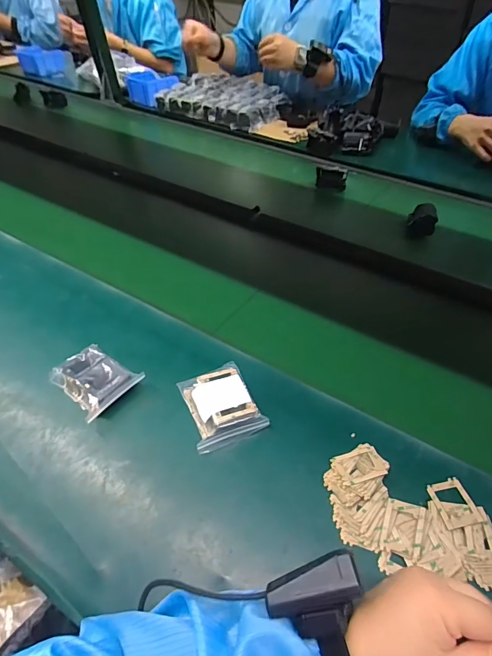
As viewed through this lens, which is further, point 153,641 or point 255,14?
point 255,14

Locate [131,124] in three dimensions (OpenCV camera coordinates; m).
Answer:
(-0.358, -0.634, 1.378)

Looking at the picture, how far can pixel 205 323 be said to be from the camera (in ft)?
2.06

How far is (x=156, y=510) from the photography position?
0.42m

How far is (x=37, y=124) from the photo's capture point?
1.45 metres

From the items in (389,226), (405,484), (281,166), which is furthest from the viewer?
(281,166)

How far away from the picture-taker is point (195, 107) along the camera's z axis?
1.23m

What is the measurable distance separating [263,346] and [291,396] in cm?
12.1

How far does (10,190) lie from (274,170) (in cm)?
65.6

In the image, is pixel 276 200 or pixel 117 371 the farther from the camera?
pixel 276 200

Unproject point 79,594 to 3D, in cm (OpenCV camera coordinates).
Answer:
(-16.4, 26.3, 36.2)

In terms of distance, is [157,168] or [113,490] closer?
[113,490]

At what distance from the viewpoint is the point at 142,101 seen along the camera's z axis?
4.384 ft

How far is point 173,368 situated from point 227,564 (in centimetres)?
27.3

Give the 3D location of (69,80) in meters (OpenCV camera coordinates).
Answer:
(-0.637, -0.891, 1.632)

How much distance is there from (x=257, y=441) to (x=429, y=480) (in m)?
0.21

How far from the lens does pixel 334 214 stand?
94.3 cm

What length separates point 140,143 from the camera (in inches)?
54.79

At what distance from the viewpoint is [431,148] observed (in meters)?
1.07

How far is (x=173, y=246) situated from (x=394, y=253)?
810mm

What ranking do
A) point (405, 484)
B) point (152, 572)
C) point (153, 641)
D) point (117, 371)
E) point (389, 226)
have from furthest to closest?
point (389, 226)
point (117, 371)
point (405, 484)
point (152, 572)
point (153, 641)

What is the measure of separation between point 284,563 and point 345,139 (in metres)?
0.99

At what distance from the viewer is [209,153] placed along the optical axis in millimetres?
1275
